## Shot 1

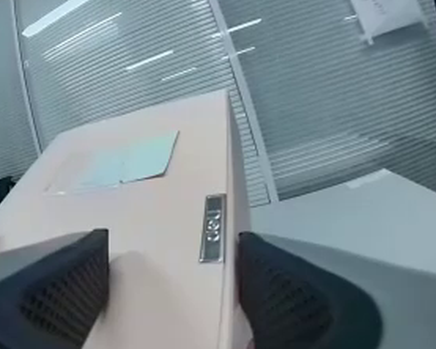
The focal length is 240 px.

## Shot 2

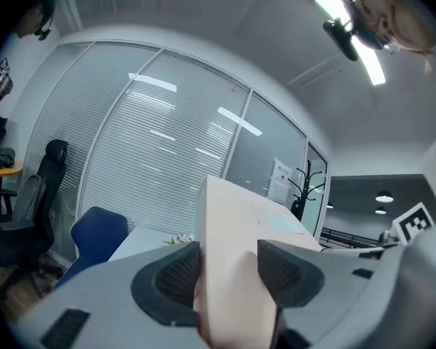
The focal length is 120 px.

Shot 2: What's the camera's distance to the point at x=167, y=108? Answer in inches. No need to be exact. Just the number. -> 34
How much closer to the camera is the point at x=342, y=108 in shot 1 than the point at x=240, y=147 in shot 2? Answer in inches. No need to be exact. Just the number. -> 8
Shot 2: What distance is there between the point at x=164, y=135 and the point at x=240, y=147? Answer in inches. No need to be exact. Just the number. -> 26
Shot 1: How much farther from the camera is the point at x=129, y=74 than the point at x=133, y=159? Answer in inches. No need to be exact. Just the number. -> 29
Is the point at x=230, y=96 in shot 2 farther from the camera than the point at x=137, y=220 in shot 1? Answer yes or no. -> Yes
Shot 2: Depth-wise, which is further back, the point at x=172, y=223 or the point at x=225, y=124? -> point at x=225, y=124
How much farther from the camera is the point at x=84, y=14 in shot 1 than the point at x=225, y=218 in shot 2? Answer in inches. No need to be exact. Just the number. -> 28
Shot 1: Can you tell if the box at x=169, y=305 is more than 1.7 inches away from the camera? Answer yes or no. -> Yes
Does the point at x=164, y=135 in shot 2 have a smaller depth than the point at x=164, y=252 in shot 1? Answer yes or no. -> No
